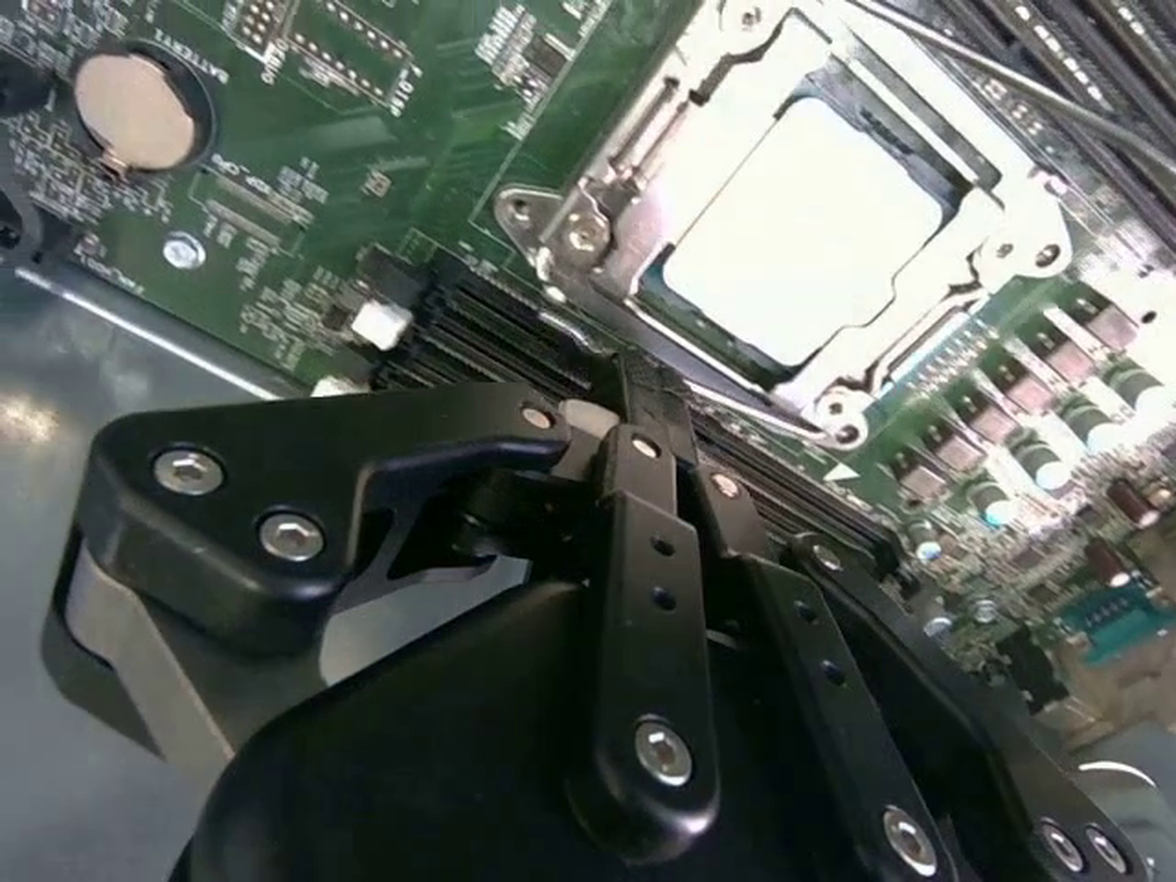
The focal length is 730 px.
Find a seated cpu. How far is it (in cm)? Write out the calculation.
Location: (809, 228)
Edge pixels: (731, 334), (883, 149)
Size in the image = sqrt((883 - 731)^2 + (334 - 149)^2) = 239 px
True size: about 4.4 cm
Depth = focal length * true size / size in the image = 730 * 4.4 / 239 = 13.4 cm
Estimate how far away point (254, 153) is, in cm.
13.8
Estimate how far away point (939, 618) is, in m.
0.205
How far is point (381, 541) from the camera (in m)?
0.093
